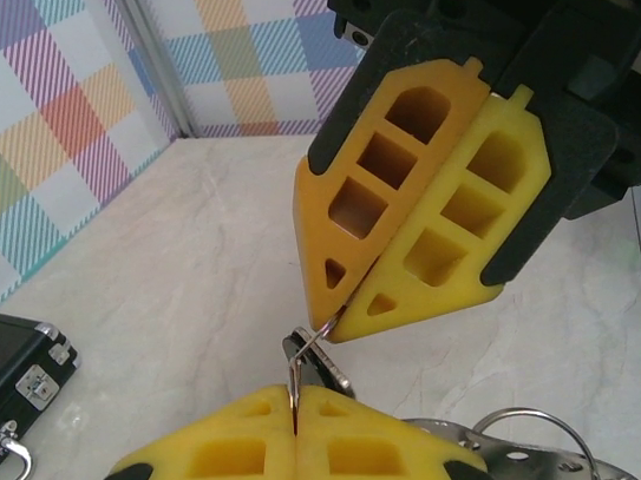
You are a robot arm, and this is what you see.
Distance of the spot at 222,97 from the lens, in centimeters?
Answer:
About 87.2 centimeters from the camera.
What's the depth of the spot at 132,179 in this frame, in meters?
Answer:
It's about 0.831 meters away.
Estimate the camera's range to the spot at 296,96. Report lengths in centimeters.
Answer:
81.7 centimeters.
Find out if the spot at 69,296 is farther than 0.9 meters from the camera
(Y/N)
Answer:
N
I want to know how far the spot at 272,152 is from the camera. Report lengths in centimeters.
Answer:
I'd estimate 73.8 centimeters.
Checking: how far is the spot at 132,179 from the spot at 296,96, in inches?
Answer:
About 13.2 inches, straight-line.
